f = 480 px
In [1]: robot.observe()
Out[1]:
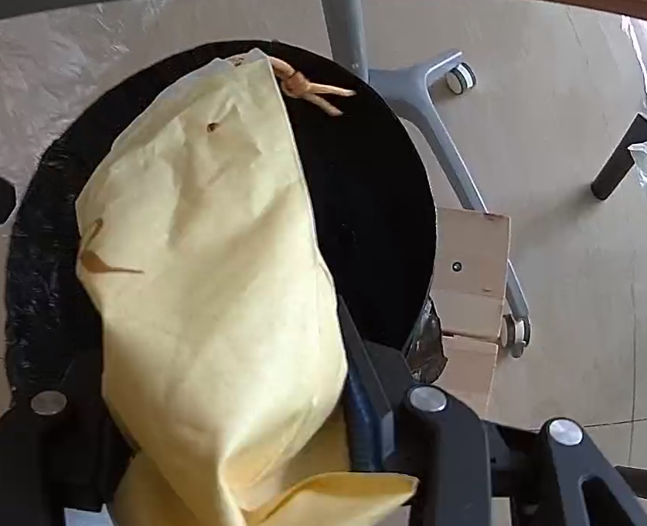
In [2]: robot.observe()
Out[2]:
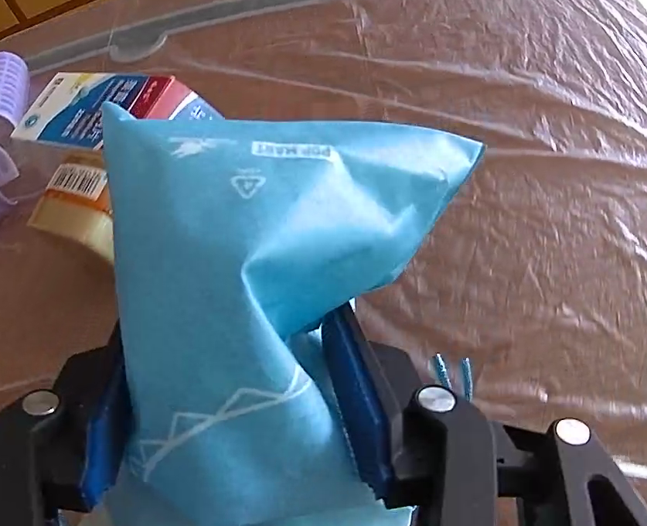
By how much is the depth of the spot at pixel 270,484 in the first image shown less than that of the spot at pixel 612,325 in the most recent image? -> 86 millimetres
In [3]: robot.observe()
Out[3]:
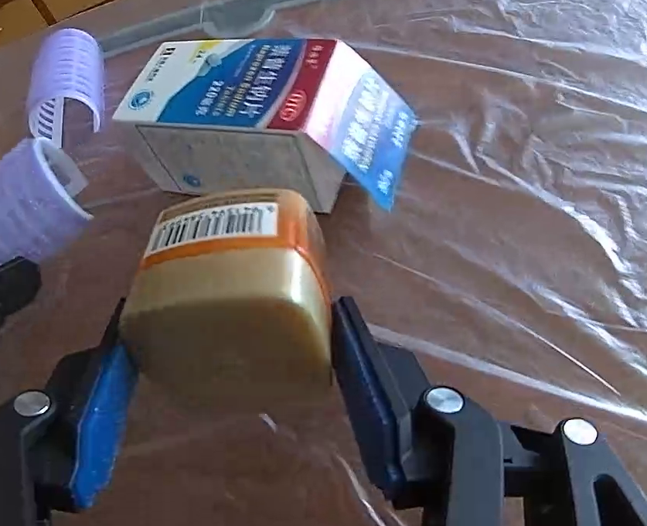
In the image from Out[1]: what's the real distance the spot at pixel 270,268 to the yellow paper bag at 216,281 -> about 9 millimetres
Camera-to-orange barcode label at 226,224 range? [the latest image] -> about 102 millimetres
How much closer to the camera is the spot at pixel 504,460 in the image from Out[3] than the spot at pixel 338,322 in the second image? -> 27 millimetres
